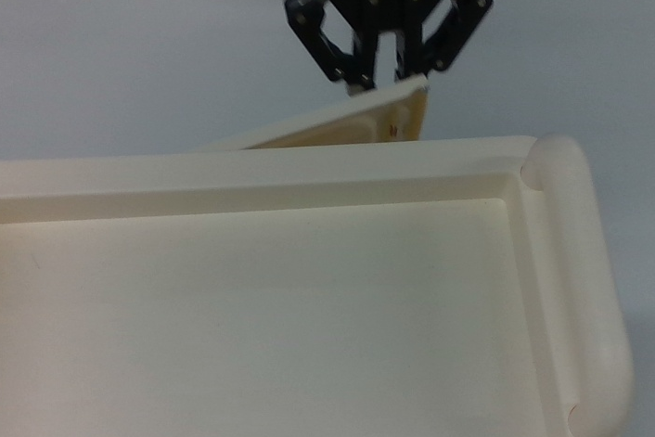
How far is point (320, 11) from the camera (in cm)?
51.9
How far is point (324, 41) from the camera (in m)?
0.53
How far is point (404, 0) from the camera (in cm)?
51.0
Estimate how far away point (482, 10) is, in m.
0.53
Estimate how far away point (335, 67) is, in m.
0.54
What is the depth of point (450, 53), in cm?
54.4
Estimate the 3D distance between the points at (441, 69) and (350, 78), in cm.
6.1
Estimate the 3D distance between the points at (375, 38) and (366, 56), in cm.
1.4
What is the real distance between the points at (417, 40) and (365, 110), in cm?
6.3
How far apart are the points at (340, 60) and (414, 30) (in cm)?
5.1
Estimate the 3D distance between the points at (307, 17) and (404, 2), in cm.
6.1
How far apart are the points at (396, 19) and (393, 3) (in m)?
0.01
